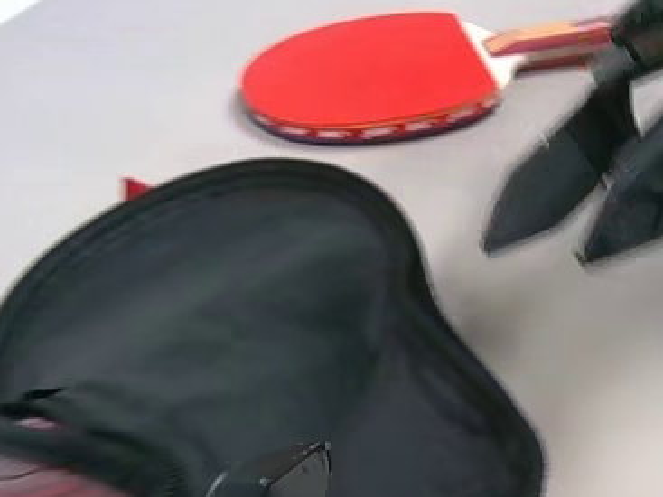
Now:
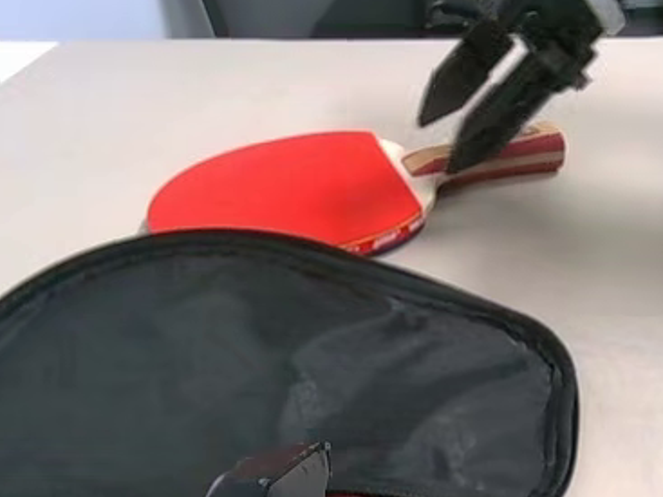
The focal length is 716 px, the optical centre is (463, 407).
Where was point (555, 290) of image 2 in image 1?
hidden
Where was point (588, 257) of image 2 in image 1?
hidden
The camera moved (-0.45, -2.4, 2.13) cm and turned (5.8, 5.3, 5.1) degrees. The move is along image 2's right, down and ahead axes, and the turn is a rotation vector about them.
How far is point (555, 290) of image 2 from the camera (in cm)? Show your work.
In image 1: hidden, so can't triangulate
Depth by eye ≈ 35.1 cm
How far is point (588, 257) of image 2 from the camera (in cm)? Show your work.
In image 1: hidden, so can't triangulate
Depth by eye ≈ 37.4 cm
